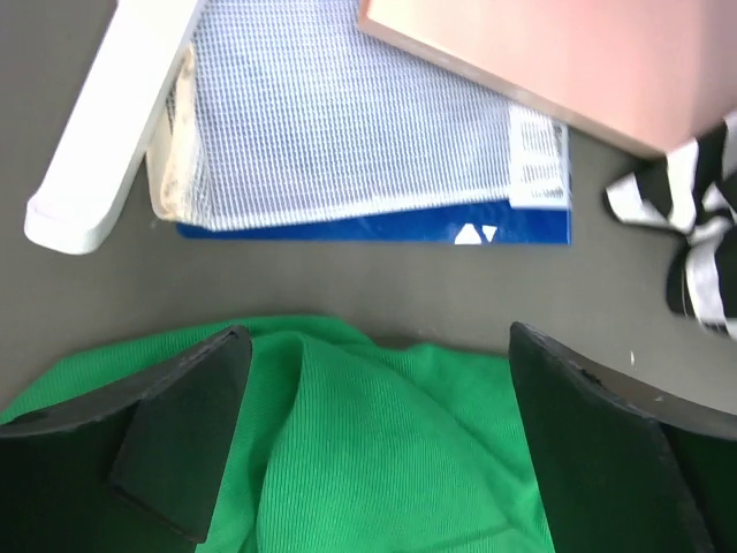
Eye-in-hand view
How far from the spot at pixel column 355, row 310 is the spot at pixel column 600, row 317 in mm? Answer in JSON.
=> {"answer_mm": 177}
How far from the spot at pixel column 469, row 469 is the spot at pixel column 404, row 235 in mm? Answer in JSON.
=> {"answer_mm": 132}
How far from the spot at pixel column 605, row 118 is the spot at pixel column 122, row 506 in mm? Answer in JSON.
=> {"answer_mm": 302}
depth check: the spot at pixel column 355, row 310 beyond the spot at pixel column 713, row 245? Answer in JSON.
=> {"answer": false}
